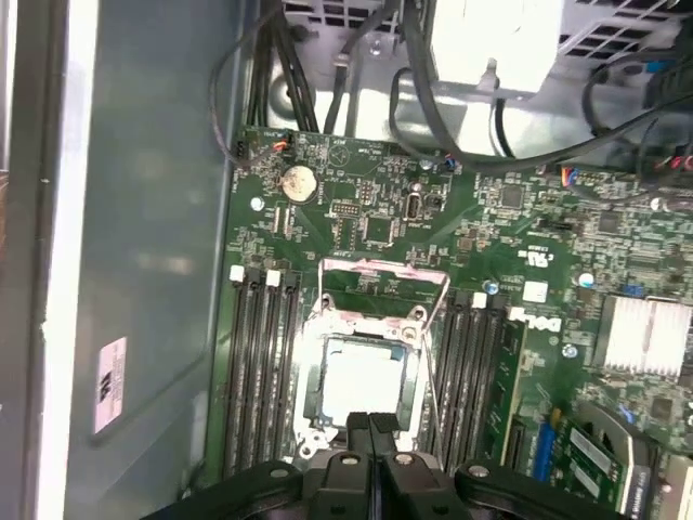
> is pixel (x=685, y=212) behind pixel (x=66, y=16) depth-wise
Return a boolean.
true
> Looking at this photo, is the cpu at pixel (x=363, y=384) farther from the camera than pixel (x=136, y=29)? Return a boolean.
true
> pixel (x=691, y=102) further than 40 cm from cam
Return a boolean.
false
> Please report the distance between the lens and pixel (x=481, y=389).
26.0 cm
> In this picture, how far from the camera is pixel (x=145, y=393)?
18.1 cm
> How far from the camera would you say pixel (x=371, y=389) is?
25.6 cm
